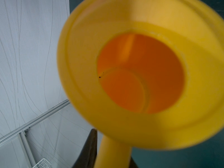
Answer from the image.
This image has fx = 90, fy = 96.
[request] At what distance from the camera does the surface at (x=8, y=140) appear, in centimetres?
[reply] Close to 53.5cm.
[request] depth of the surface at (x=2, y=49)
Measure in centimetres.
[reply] Roughly 32.3cm.
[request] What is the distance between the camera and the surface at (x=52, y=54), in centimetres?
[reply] Roughly 45.0cm from the viewpoint.
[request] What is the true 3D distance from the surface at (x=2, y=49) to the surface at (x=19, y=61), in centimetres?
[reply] roughly 6.7cm
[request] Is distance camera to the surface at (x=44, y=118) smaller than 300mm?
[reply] nope
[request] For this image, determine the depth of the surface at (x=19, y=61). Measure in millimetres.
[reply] 382mm, roughly.
